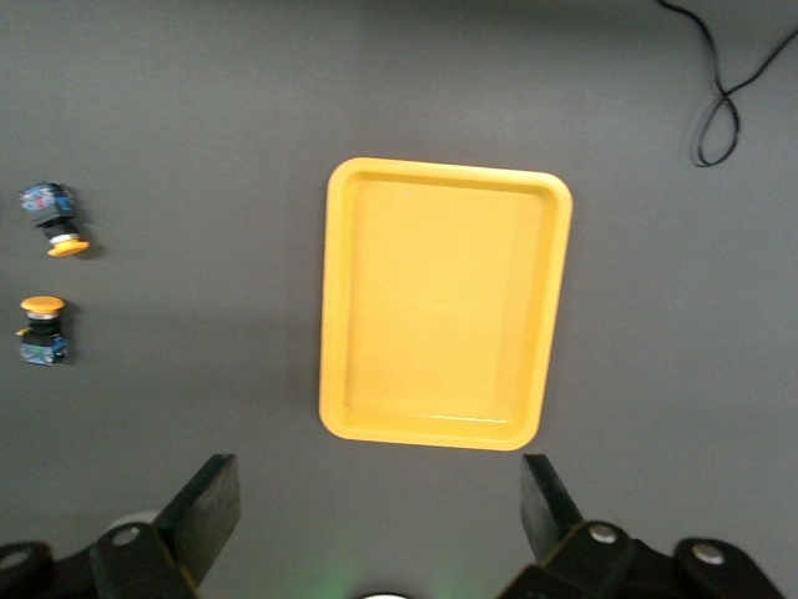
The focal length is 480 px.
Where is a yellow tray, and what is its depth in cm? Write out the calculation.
Position in the image: (444, 255)
Endpoints: (429, 445), (452, 165)
Size in pixels = √((452 - 429)² + (445 - 165)²) = 281 px
True size ≈ 33.1 cm
Distance from the camera = focal length · true size / size in pixels = 480 · 33.1 / 281 = 56.5 cm
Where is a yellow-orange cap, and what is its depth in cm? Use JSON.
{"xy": [70, 246], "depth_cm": 54.4}
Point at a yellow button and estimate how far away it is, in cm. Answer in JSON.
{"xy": [43, 305], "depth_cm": 56.3}
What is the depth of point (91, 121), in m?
0.54
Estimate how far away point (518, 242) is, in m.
0.56
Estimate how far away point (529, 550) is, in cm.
65.5
